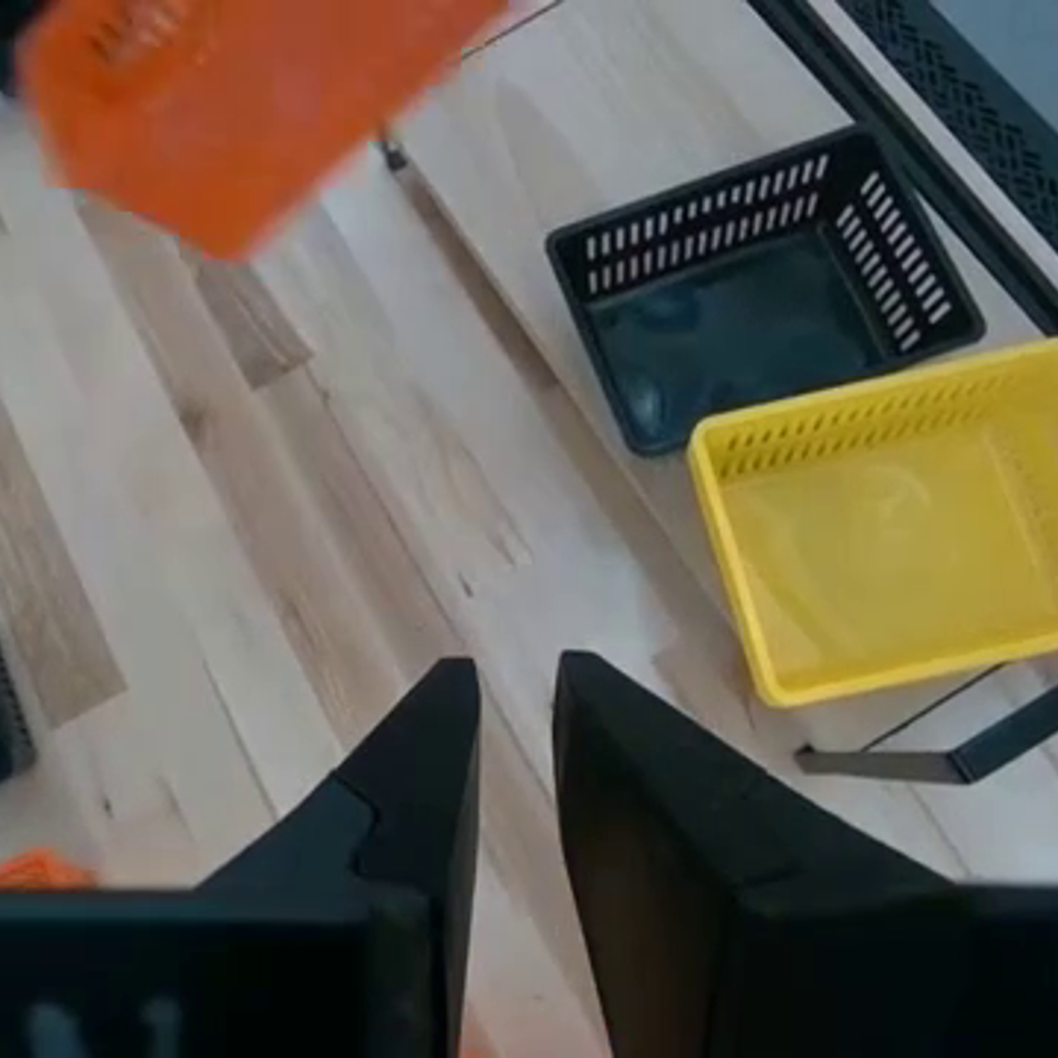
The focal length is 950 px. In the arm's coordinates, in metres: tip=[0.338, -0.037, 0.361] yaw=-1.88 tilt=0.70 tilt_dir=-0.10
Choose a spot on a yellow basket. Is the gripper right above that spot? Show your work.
Yellow basket: pixel (936, 527)
Where the gripper would land: (578, 808)
Offset right in the image ≈ 0.158 m
Offset up in the image ≈ 0.112 m
Image right, in the arm's axes = (cos(yaw), sin(yaw)) = (cos(-1.88), sin(-1.88)) = (-0.304, -0.953)
Image up, in the arm's axes = (-sin(yaw), cos(yaw)) = (0.953, -0.304)
Move = offset right * image right + offset up * image up = 0.158 * (-0.304, -0.953) + 0.112 * (0.953, -0.304) = (0.059, -0.185) m
Target = tip + move = (0.338, -0.037) + (0.059, -0.185) = (0.397, -0.222) m
Distance to move = sqrt(0.059^2 + (-0.185)^2) = 0.194 m
Lined up (within 0.02 m)? 0.194 >= 0.02, so no
